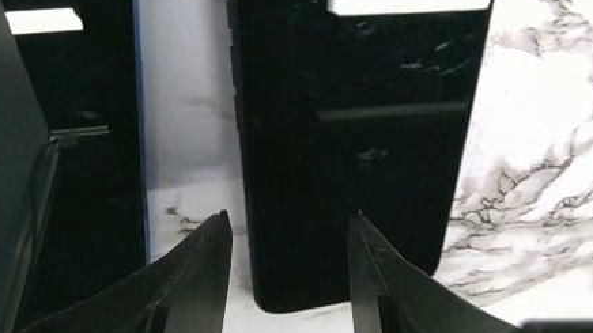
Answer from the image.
> Suppose the picture is rotated 270 degrees counterclockwise. Is the blue-edged phone at <49, 74> then in the top or bottom half? Format: JSON
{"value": "top"}
> Printed on a clear overhead transparency and flipped over, which side of the black phone at <370, 59> would the blue-edged phone at <49, 74> show up on, right or left? Format: JSON
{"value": "right"}
